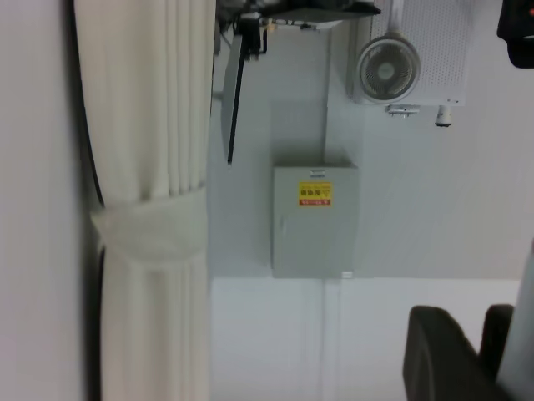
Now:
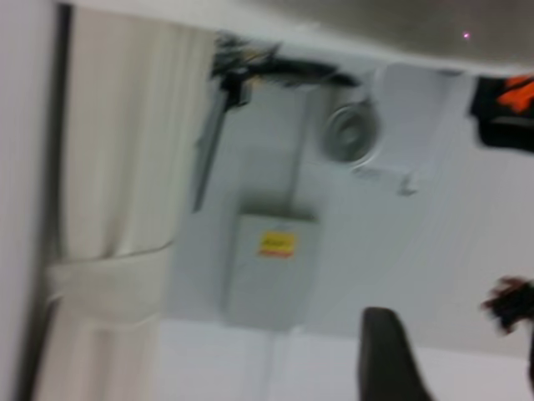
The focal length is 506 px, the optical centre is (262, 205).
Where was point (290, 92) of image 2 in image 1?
[308, 35]
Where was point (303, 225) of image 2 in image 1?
[338, 172]
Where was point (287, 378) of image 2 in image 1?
[340, 324]
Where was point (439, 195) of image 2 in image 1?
[477, 123]
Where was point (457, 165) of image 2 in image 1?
[494, 89]
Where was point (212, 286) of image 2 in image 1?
[255, 243]
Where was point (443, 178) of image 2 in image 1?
[480, 104]
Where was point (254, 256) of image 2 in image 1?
[292, 209]
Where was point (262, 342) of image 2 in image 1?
[311, 292]
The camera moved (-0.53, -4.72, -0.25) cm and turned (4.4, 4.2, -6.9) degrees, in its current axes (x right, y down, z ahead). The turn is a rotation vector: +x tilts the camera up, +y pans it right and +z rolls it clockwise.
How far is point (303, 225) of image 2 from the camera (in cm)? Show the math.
In image 1: (338, 172)
Lens distortion: small
With the camera's turn undone = (338, 172) rotated by (-4.4, -4.2, 6.9) degrees = (301, 218)
Shift in y = 218 - 225 = -7 px, too small to triangulate
Depth by eye ≈ 325.9 cm
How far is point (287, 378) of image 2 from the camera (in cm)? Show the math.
In image 1: (340, 324)
Lens distortion: small
With the camera's turn undone = (340, 324) rotated by (-4.4, -4.2, 6.9) degrees = (286, 371)
Shift in y = 371 - 378 = -7 px, too small to triangulate
Depth by eye ≈ 350.9 cm
